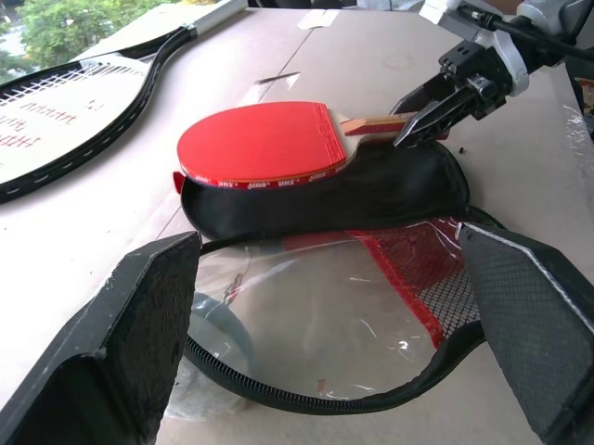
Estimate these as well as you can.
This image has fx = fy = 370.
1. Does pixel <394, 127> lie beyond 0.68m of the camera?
No.
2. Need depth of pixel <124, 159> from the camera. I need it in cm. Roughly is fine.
Approx. 42cm.
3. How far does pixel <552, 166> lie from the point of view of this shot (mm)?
Approx. 360mm.
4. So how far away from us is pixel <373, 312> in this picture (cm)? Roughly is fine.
Approx. 26cm.
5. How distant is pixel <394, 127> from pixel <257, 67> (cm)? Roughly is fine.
Approx. 30cm.
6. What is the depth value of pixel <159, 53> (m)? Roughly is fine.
Approx. 0.57m.
